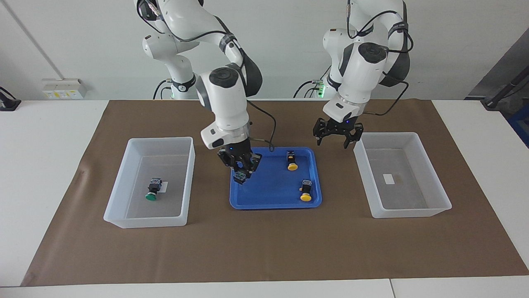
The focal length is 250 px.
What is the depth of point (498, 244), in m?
0.868
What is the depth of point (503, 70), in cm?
217.7
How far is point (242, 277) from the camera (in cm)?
78.6
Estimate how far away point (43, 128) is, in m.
1.106
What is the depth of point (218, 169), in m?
1.014
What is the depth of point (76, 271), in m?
0.785
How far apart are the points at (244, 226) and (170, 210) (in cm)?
27.3
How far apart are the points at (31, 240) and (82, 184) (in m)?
0.221
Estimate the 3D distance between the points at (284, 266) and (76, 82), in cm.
197.4
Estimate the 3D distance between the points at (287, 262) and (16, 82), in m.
2.280
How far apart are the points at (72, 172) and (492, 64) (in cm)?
273.5
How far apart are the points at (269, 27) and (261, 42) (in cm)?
11.1
